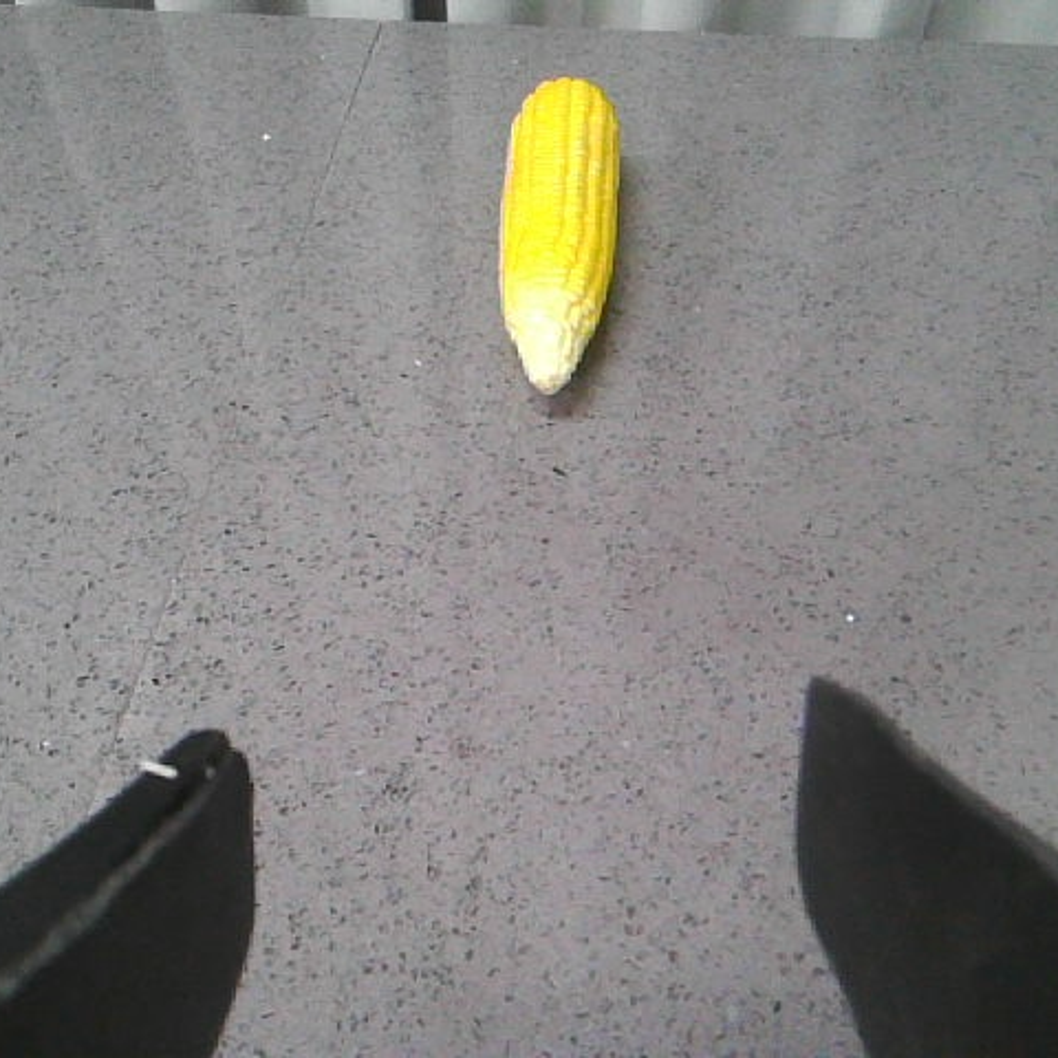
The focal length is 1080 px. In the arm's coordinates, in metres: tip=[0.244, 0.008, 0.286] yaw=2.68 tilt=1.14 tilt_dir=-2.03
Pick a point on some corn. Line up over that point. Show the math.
Corn: at (560, 228)
Spot straight below the gripper: below the image
Offset right in the image ≈ 0.015 m
Offset up in the image ≈ 0.313 m
Image right, in the arm's axes = (cos(yaw), sin(yaw)) = (cos(2.68), sin(2.68)) = (-0.895, 0.445)
Image up, in the arm's axes = (-sin(yaw), cos(yaw)) = (-0.445, -0.895)
Move = offset right × image right + offset up × image up = 0.015 × (-0.895, 0.445) + 0.313 × (-0.445, -0.895) = (-0.153, -0.273) m
Goal = tip + move = (0.244, 0.008) + (-0.153, -0.273) = (0.091, -0.265) m
Distance to move = √((-0.153)² + (-0.273)²) = 0.313 m
Lined up before the move (within 0.02 m)? 0.313 ≥ 0.02, so no
